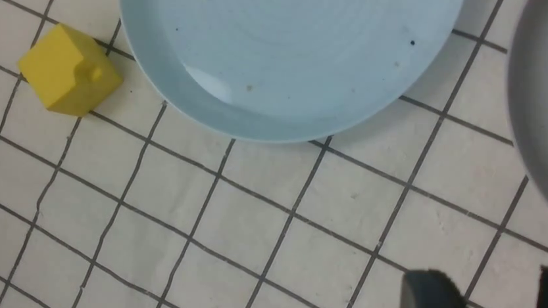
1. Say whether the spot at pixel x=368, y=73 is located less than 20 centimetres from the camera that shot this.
No
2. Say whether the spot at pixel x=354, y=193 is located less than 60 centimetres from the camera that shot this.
Yes
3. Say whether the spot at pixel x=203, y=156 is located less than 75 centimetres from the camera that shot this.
Yes
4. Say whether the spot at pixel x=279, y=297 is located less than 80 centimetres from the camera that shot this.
Yes
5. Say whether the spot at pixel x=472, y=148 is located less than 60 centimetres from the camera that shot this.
Yes
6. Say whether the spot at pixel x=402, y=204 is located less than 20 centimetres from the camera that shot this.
No
